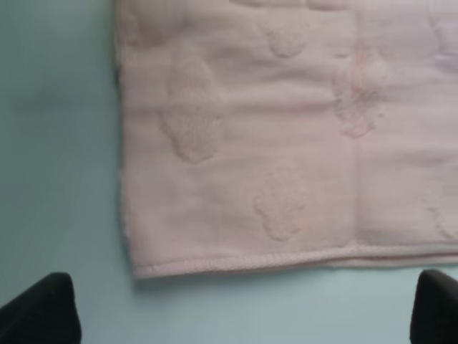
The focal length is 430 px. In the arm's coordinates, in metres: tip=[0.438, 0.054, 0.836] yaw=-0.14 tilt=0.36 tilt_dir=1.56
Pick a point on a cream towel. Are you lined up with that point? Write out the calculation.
Cream towel: pixel (290, 125)
Where the gripper would land: (238, 224)
Gap right in the picture ≈ 0.025 m
Gap up in the picture ≈ 0.049 m
Picture right, in the arm's axes = (cos(yaw), sin(yaw)) = (cos(-0.14), sin(-0.14)) = (0.990, -0.140)
Picture up, in the arm's axes = (-sin(yaw), cos(yaw)) = (0.140, 0.990)
Move = gap right × picture right + gap up × picture up = 0.025 × (0.990, -0.140) + 0.049 × (0.140, 0.990) = (0.032, 0.045) m
New position = tip + move = (0.438, 0.054) + (0.032, 0.045) = (0.470, 0.099) m
Length of the move = √(0.032² + 0.045²) = 0.055 m
Lined up (within 0.02 m)? 0.055 ≥ 0.02, so no
